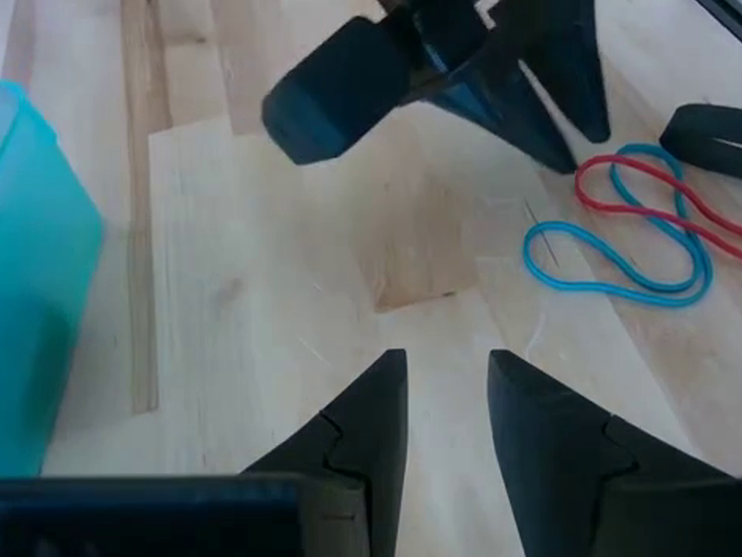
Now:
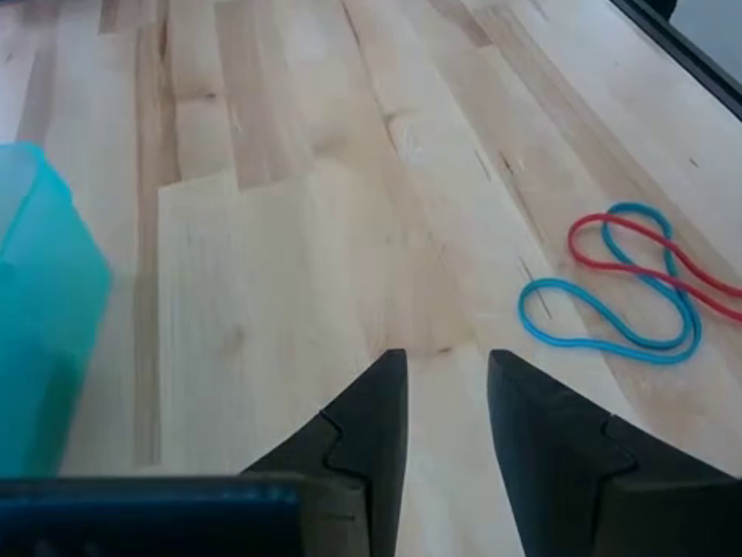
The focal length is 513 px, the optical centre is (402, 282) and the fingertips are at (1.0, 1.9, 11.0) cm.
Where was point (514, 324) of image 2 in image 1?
[519, 267]
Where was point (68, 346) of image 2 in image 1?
[59, 296]
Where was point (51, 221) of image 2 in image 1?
[34, 166]
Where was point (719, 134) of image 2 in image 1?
[735, 72]
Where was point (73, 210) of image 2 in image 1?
[59, 153]
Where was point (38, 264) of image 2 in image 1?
[22, 211]
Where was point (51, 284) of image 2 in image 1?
[37, 231]
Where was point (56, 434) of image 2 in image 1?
[53, 379]
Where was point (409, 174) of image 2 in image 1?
[411, 119]
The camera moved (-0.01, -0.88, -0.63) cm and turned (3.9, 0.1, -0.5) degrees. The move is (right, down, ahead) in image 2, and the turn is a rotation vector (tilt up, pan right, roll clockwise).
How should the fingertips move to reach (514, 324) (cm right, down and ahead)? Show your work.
Same point in image 1: (519, 267)
Lens distortion: small
Without the rotation = (519, 267) rotated by (-3.9, -0.1, 0.5) degrees = (518, 303)
Shift in y = 303 - 324 = -21 px
Pixels from centre = 303 - 282 = 21 px
Depth = (focal length * move down - pixels from centre * move ahead) / shift = (513 * (-0.88) - 21 * (-0.63)) / (-21) = (-451.44 - (-13.23)) / (-21) = -438.21 / (-21) = 20.9 cm
Right of the camera = (x - centre x) * depth / focal length = (514 - 402) * 20.9 / 513 = 4.6 cm
Down from the camera = (y - centre y) * depth / focal length = (324 - 282) * 20.9 / 513 = 1.7 cm
From the fingertips = (right, down, depth) - fingertips = (4.6, 1.7, 20.9) - (1.0, 1.9, 11.0) = (3.6, -0.2, 9.9) cm
Between the fingers? no
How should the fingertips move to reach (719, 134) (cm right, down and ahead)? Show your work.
Same point in image 1: (735, 72)
Lens distortion: small, but the shift is too small to rely on once the turn is undone
Depth: about 27.3 cm
Right of the camera: about 17.1 cm
Down from the camera: about -8.0 cm
From the fingertips = (right, down, depth) - fingertips = (17.1, -8.0, 27.3) - (1.0, 1.9, 11.0) = (16.1, -9.9, 16.3) cm
Between the fingers? no
